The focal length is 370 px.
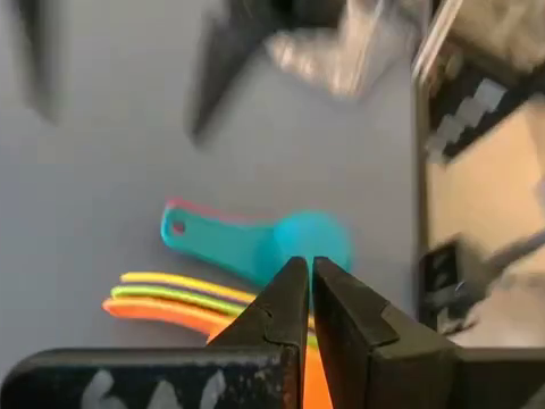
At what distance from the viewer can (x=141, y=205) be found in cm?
25.9

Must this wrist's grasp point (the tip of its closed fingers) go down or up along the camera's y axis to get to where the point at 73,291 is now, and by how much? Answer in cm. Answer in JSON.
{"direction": "down", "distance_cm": 3.1}

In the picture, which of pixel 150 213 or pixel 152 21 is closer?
pixel 150 213

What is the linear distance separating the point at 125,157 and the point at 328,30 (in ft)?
0.559

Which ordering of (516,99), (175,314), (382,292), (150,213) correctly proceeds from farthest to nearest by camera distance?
(516,99) > (382,292) > (150,213) > (175,314)

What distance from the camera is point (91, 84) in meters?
0.295

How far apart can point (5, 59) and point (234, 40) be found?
0.209 metres

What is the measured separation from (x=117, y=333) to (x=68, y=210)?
0.086m

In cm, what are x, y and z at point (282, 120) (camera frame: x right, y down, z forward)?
(0.9, -8.1, 35.9)

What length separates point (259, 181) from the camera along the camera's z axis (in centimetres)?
31.0

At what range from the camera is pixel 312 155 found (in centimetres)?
35.2

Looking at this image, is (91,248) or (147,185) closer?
(91,248)

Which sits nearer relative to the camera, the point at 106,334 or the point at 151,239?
the point at 106,334

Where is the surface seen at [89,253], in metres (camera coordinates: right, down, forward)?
(-0.114, 0.031, 0.229)

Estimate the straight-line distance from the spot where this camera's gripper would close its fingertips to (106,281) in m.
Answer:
0.164

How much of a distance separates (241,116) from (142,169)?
4.36 inches

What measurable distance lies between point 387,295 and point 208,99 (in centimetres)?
21.2

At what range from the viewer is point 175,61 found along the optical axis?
345 millimetres

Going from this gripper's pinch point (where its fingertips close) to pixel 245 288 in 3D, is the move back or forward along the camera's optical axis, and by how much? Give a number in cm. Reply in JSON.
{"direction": "forward", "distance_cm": 14.6}

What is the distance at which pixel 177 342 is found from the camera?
0.223 meters

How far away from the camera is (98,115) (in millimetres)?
283

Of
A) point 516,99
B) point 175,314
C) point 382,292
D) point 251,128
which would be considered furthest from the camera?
point 516,99

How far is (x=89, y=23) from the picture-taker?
12.92 inches

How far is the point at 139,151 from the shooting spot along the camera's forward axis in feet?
0.920

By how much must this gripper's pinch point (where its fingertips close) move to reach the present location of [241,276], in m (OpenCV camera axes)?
(-0.033, 0.029, 0.144)

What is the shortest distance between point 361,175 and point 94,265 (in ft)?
0.815

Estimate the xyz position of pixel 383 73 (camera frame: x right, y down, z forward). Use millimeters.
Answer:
(144, -170, 476)
